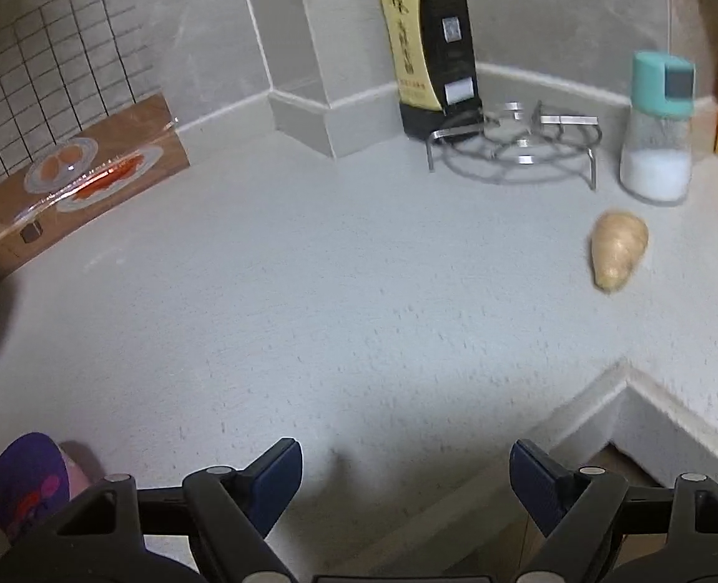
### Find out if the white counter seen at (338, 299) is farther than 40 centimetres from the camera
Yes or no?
No.

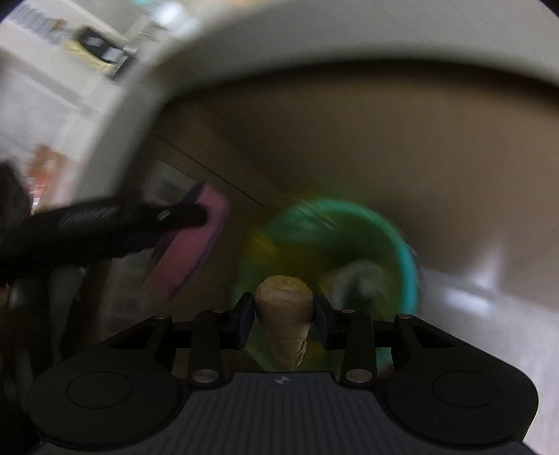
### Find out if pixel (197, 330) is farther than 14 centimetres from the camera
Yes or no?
No.

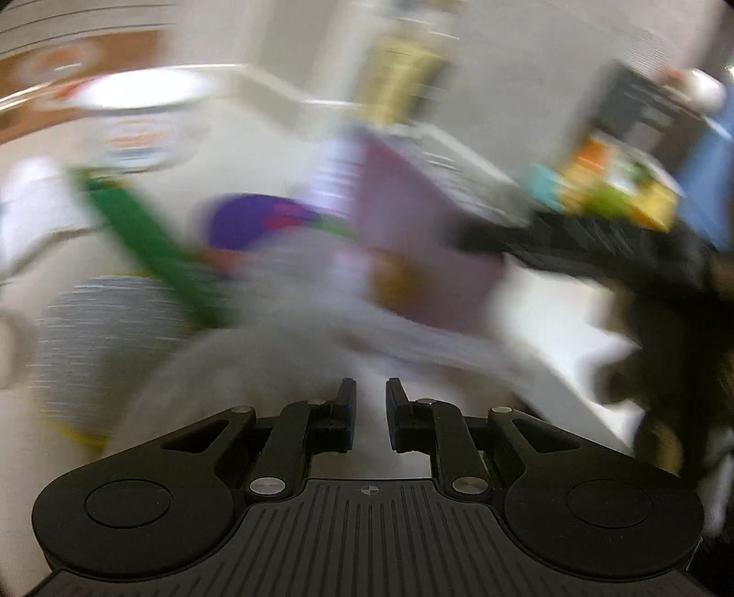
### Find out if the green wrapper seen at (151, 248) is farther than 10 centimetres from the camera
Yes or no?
Yes.

